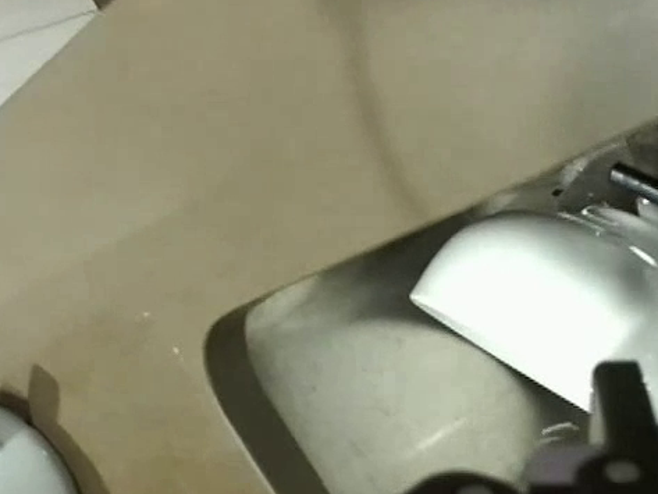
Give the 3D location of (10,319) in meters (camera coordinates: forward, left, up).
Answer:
(0.436, 0.125, -0.030)

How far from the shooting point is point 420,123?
0.257 meters

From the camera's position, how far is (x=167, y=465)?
41.2 cm

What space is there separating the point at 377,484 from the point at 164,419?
0.087 meters

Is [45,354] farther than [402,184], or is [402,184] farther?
[45,354]

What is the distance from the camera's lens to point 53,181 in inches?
14.66

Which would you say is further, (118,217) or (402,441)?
(402,441)

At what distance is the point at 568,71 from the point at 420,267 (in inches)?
8.83

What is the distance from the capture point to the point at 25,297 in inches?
16.52

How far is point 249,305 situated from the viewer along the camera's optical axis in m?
0.340

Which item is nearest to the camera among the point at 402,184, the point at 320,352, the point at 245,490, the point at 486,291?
the point at 402,184

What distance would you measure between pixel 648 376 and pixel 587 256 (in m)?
0.047

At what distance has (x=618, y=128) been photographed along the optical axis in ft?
0.728

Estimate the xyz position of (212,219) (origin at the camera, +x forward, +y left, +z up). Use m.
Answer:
(0.326, 0.035, 0.008)

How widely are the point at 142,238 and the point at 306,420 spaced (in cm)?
9.6

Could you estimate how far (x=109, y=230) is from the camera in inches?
14.32

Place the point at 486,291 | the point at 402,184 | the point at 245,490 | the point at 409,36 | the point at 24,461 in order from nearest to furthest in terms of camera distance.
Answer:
the point at 409,36
the point at 402,184
the point at 486,291
the point at 245,490
the point at 24,461

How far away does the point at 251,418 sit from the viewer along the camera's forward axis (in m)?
0.377

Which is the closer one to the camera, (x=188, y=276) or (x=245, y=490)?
(x=188, y=276)

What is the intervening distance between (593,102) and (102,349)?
0.783 ft

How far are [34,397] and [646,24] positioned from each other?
329 millimetres

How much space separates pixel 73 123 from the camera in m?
0.350

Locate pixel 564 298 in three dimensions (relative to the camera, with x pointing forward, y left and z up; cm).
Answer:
(33.1, -7.8, -1.7)
